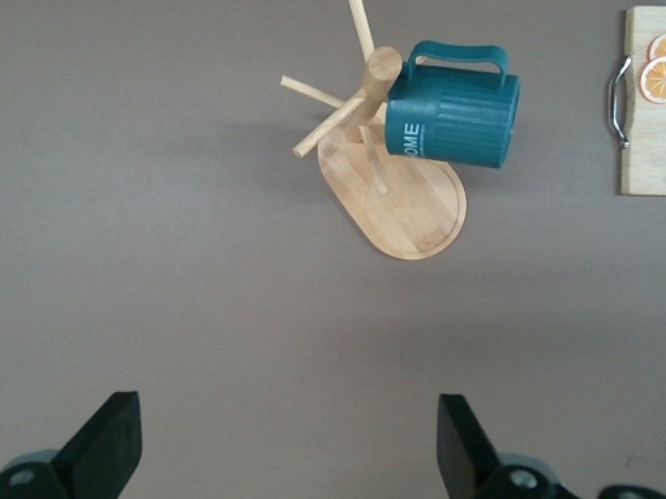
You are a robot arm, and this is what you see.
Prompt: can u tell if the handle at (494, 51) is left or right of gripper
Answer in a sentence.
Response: Pretty sure it's right.

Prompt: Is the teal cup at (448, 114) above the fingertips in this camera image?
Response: Yes.

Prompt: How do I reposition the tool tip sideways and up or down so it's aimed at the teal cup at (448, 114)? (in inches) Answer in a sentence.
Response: Shift 4.3 inches to the right and 5.3 inches up.

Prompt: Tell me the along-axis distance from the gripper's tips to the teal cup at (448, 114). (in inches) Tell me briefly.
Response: 9.6 inches forward.

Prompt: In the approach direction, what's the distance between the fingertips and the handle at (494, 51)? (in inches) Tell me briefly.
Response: 8.9 inches or so.

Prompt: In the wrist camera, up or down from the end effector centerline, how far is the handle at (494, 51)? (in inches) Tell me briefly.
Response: Around 7.0 inches up, I think.

